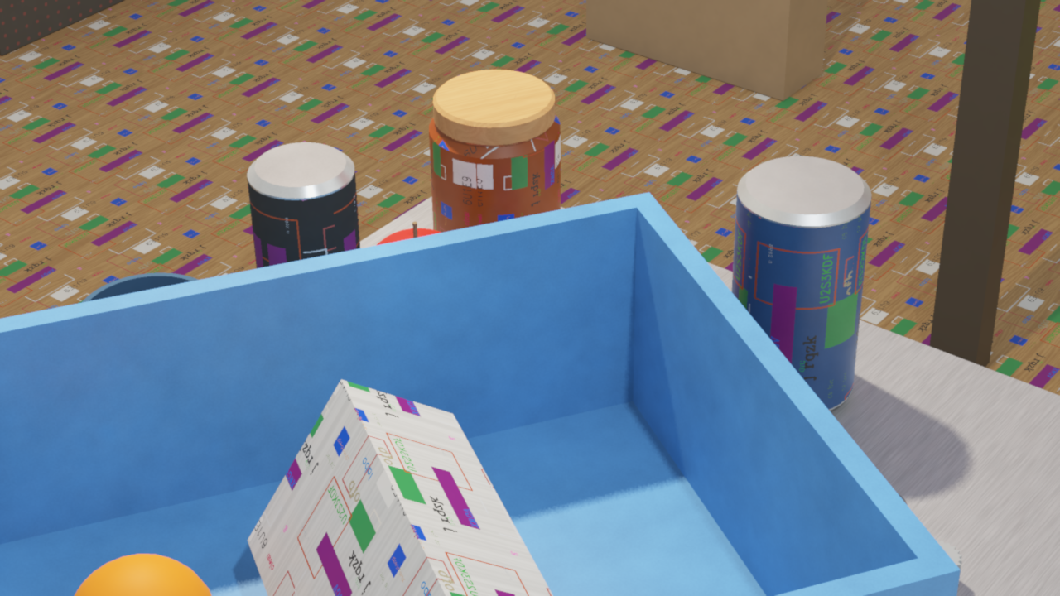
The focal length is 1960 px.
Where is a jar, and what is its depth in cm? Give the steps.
Location: (493, 149)
Edges: (429, 152), (560, 146)
Size in the image = √((560 - 429)² + (152 - 146)²) = 131 px
Actual size ≈ 7.4 cm
Distance from the camera = focal length × actual size / size in the image = 1960 × 7.4 / 131 = 110.7 cm
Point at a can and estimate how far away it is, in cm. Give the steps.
Location: (805, 265)
Edges: (733, 275), (862, 287)
Size in the image = √((862 - 733)² + (287 - 275)²) = 130 px
Actual size ≈ 6.4 cm
Distance from the camera = focal length × actual size / size in the image = 1960 × 6.4 / 130 = 96.5 cm
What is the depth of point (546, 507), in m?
0.950
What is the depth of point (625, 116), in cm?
320.9
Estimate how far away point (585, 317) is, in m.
0.982
